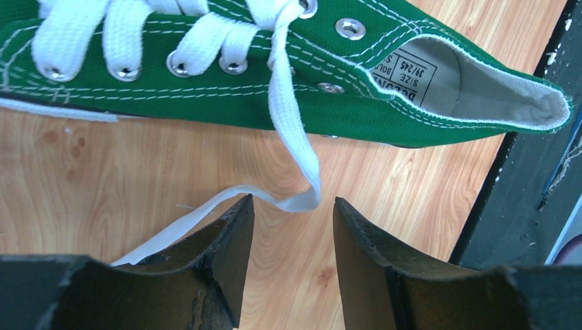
Against the shoe seen at (227, 96), in depth from the camera, the black rail seen at (510, 199) is farther.
Measured against the shoe seen at (227, 96), the black rail seen at (510, 199) falls to the right in the image.
Sliding the black rail seen at (510, 199) over to the shoe seen at (227, 96) would move it in the image in this vertical direction: up.
